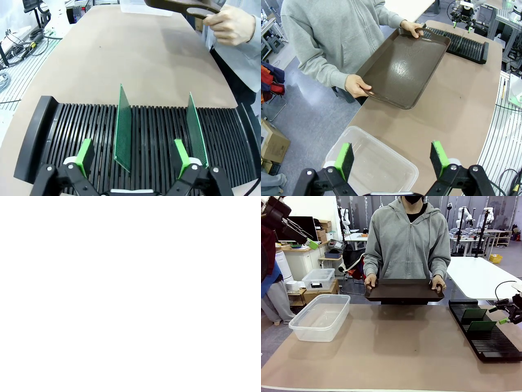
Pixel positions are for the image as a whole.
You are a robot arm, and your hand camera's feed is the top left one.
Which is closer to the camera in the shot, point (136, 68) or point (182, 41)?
point (136, 68)

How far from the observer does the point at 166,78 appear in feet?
1.24

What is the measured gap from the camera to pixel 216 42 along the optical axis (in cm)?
44.7

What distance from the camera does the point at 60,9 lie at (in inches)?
28.14

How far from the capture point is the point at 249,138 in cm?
23.1

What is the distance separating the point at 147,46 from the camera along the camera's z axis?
0.48 m

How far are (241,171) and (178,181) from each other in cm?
23.7

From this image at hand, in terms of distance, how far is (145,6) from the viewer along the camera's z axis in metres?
0.66

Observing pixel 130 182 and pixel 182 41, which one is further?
pixel 182 41

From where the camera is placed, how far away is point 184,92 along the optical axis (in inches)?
13.74

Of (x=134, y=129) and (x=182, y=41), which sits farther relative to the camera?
(x=182, y=41)

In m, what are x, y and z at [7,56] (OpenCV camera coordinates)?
(-0.819, -0.301, 0.689)

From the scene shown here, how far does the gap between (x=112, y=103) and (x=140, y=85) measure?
0.09 m

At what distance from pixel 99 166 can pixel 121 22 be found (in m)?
0.62

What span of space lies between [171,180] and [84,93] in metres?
0.27

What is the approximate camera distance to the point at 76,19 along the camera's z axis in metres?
1.77

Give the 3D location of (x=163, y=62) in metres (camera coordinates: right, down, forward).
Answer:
(0.100, -0.119, 0.424)
